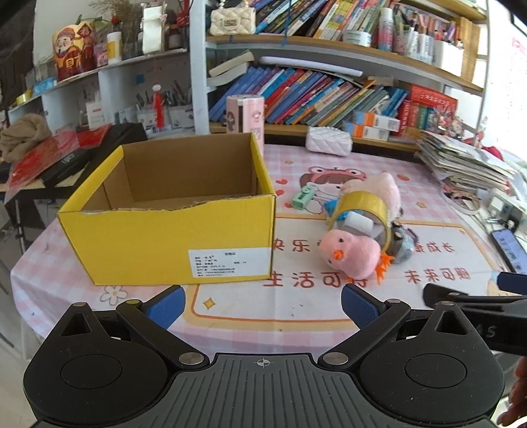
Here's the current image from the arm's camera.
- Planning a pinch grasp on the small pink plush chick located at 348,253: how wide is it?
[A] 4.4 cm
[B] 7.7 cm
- A
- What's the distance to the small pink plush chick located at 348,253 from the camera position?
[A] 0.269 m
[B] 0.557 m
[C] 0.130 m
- A
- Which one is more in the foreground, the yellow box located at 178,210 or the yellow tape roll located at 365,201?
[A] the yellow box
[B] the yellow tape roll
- A
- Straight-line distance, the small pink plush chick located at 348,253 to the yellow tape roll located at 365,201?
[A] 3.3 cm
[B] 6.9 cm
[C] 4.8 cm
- B
